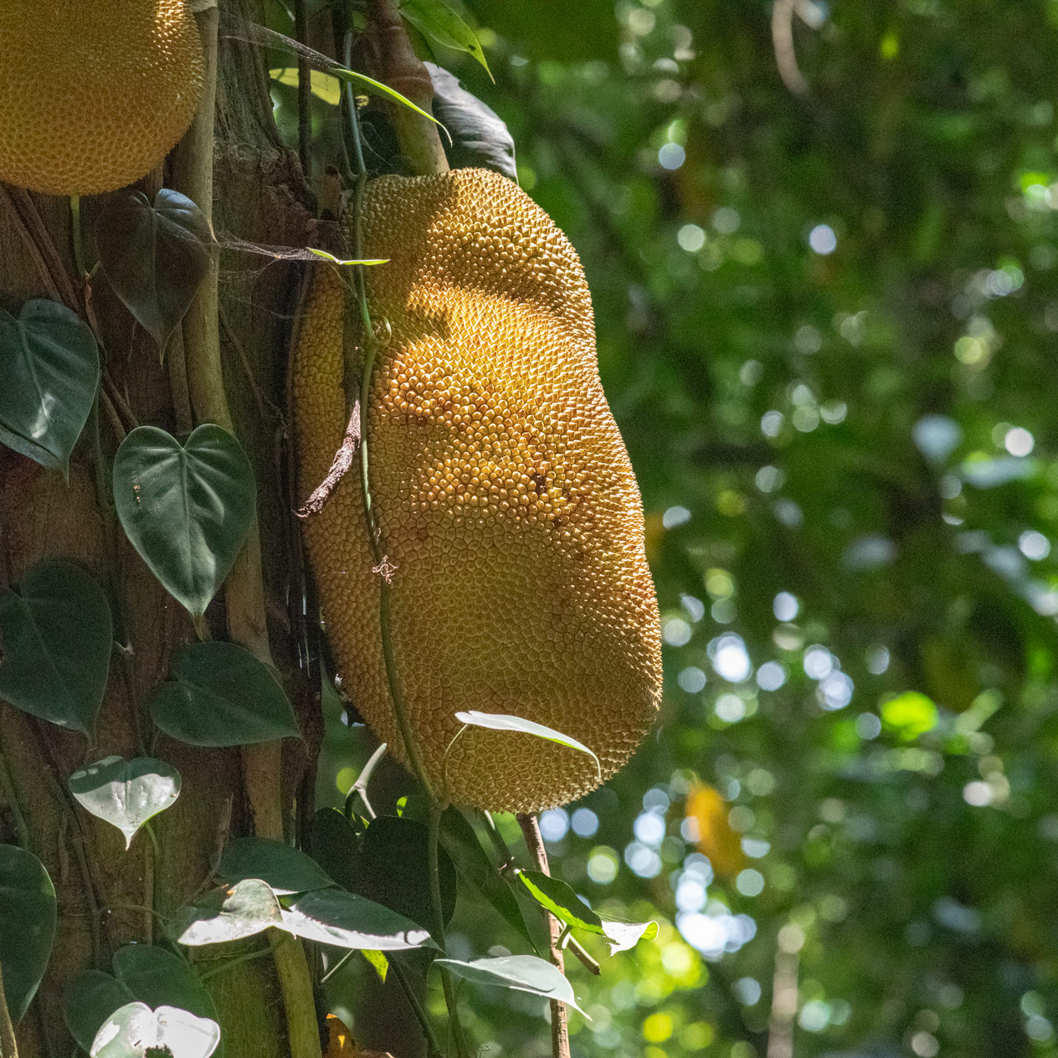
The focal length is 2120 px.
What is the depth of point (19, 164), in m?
1.484
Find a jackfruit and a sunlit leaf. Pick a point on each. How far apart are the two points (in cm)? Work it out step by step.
Jackfruit: pixel (482, 498), depth ≈ 158.4 cm
Sunlit leaf: pixel (516, 975), depth ≈ 151.7 cm
Offset across the image ≈ 34.4 cm
Depth offset = 158.4 - 151.7 = 6.7 cm
Distance = √(offset across the image² + depth offset²) = √(34.4² + 6.7²) = 35.0 cm
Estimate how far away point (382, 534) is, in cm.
158.7
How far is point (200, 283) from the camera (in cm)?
154.4
